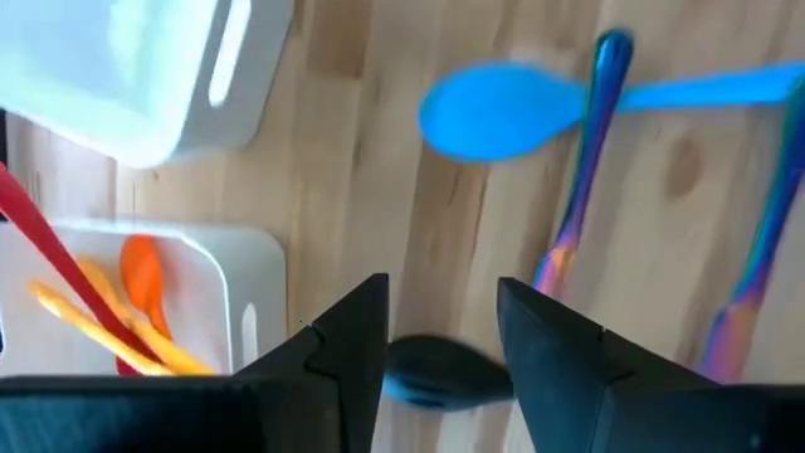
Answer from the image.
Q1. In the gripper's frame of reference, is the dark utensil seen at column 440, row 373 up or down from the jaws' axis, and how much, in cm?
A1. 12.2 down

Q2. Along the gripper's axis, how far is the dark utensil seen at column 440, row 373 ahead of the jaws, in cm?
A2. 12.0

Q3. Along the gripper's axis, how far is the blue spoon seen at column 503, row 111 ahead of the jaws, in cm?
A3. 15.2

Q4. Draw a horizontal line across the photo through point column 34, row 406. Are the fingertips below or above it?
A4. above

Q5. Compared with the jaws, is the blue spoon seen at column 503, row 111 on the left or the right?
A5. right

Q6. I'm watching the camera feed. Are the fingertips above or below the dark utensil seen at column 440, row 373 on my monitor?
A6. above

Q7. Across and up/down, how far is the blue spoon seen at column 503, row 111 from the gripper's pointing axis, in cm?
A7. 4.7 right, 4.0 up

